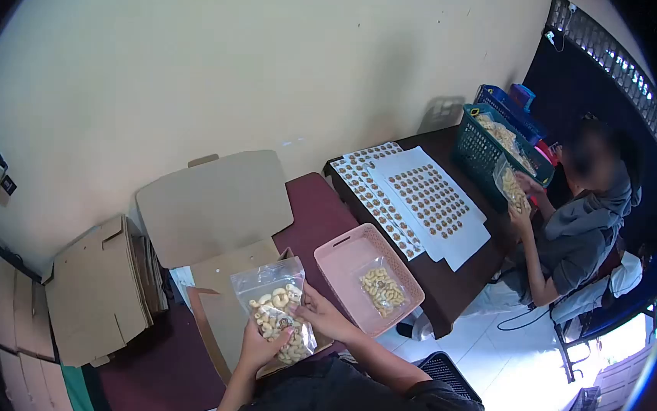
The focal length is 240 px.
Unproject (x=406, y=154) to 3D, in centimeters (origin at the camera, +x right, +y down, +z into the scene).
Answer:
(38.8, -25.3, 111.0)

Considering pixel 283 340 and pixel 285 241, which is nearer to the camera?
pixel 283 340

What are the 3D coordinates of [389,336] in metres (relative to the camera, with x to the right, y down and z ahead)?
(0.404, 0.837, 1.317)

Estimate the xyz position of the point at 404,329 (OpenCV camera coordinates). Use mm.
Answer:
(516, 816, 1353)

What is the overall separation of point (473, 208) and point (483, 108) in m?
0.616

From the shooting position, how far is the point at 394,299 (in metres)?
0.677

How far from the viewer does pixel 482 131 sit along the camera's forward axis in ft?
2.901

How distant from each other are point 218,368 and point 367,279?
20.38 inches

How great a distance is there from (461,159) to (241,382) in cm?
127.4

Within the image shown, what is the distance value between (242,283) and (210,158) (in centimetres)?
44.8

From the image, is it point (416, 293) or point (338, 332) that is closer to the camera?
point (338, 332)

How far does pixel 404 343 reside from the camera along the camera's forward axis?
134.8cm

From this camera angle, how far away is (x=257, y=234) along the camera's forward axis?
0.740 meters

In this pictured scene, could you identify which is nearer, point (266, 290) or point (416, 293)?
point (266, 290)

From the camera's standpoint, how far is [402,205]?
2.952ft

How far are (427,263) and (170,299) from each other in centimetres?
88.7

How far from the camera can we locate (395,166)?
40.79 inches

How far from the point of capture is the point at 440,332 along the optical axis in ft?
2.093

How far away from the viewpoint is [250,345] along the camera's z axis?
0.356 meters

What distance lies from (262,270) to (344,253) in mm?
463

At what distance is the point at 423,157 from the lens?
112.4cm
